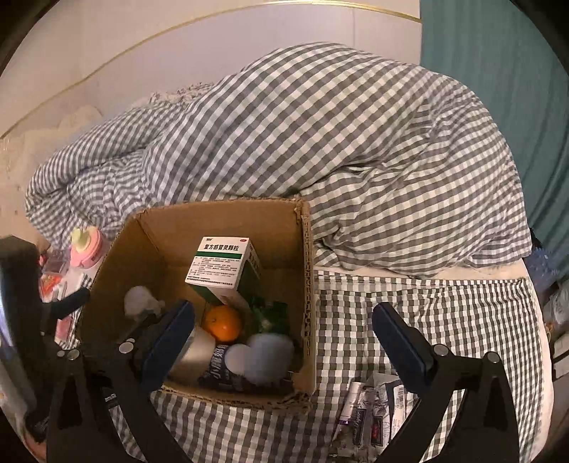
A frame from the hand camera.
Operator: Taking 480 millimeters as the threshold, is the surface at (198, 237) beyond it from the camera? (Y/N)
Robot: N
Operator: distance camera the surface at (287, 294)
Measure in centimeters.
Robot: 33.7 centimeters, roughly.
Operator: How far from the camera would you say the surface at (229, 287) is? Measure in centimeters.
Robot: Maybe 25.1 centimeters.
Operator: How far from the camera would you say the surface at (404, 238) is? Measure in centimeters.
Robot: The camera is 26.5 centimeters from the surface at (404, 238).
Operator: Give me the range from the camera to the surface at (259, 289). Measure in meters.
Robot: The depth is 0.343 meters.
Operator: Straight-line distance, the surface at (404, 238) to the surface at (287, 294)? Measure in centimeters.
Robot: Around 19.4 centimeters, point to point.
